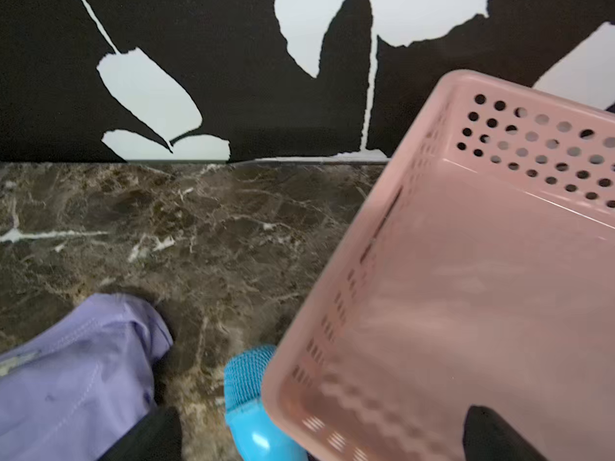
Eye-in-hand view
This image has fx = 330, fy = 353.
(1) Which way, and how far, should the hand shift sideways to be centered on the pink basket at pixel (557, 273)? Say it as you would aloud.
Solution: Right eighteen centimetres
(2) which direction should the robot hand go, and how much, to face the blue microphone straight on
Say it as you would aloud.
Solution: Left two centimetres and down ten centimetres
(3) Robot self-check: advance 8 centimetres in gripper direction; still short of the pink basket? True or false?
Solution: True
